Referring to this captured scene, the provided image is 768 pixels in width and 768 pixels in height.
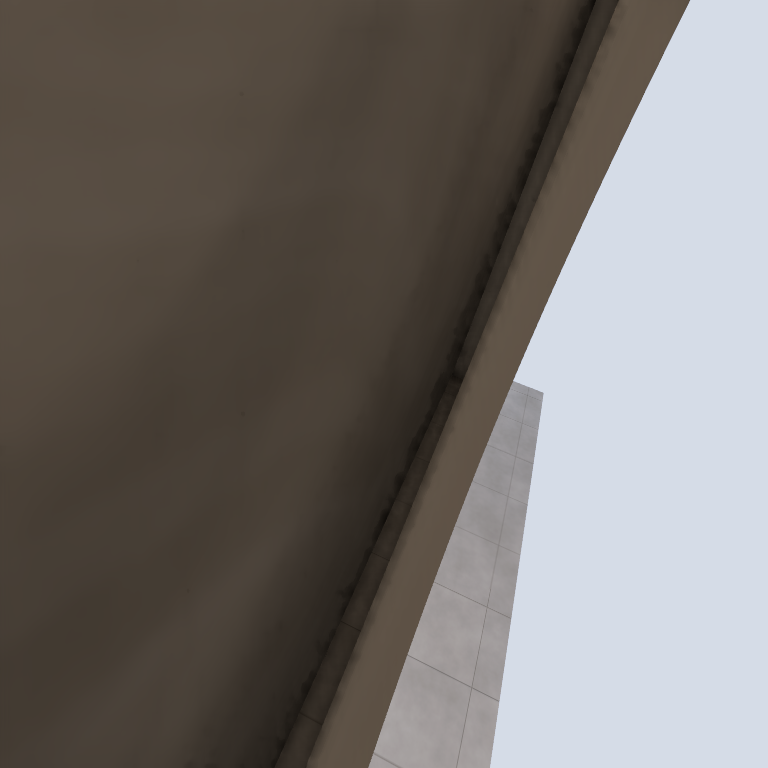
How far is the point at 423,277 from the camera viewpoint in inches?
18.63

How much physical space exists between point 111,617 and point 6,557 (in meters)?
0.065

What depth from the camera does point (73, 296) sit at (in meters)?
0.091

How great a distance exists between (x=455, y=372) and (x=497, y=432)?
0.513 metres

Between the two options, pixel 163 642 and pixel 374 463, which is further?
pixel 374 463

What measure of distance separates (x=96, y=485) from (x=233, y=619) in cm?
21.6

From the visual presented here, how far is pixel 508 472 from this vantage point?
236.4 cm

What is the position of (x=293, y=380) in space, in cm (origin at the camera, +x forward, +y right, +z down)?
(22.7, -4.6, -0.2)

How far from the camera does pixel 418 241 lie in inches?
14.99

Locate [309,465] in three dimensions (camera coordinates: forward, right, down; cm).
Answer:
(32.5, -5.4, 5.9)

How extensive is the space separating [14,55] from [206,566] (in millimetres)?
202

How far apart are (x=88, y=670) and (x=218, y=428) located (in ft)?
0.292

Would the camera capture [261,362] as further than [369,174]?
No

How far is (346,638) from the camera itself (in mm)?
1585

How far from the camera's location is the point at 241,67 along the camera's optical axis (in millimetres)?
110

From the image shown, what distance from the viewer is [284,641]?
53.8 centimetres

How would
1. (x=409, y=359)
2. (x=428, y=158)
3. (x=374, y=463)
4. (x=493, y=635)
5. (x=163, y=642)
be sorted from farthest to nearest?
1. (x=493, y=635)
2. (x=374, y=463)
3. (x=409, y=359)
4. (x=428, y=158)
5. (x=163, y=642)

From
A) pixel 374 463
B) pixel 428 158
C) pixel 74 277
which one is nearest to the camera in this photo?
pixel 74 277

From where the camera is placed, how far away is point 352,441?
0.451m

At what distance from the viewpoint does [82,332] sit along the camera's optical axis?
96 millimetres

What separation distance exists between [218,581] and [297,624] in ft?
1.342

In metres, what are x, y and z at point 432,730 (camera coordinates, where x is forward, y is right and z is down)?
(1.430, 0.154, 1.099)

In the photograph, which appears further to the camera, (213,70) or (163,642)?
(163,642)
